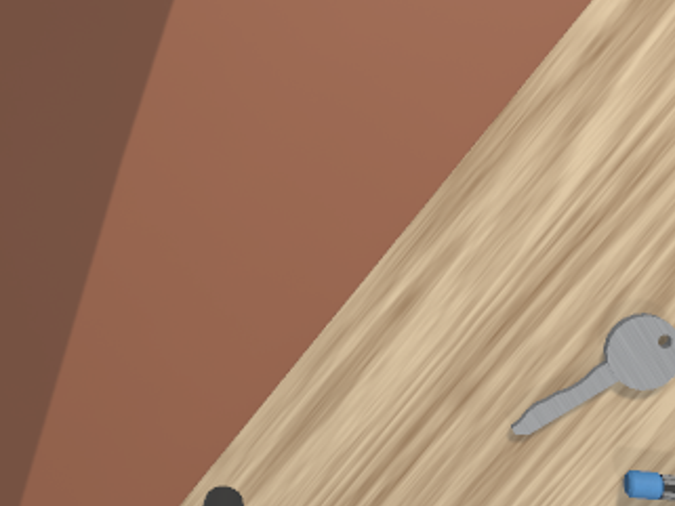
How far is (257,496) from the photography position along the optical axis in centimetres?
25.1

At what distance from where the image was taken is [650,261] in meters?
0.234

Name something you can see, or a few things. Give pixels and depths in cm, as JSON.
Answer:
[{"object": "key", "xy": [623, 364], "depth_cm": 23.5}]

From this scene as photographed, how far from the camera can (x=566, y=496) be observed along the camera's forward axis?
0.246m

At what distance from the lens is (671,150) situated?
0.751 ft

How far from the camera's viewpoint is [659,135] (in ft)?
0.750

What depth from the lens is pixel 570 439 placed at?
24.3 cm

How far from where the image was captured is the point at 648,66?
22.6cm

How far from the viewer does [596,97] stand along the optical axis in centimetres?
22.8

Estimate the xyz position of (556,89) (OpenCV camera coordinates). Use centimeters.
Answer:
(6.1, -4.5, 22.8)
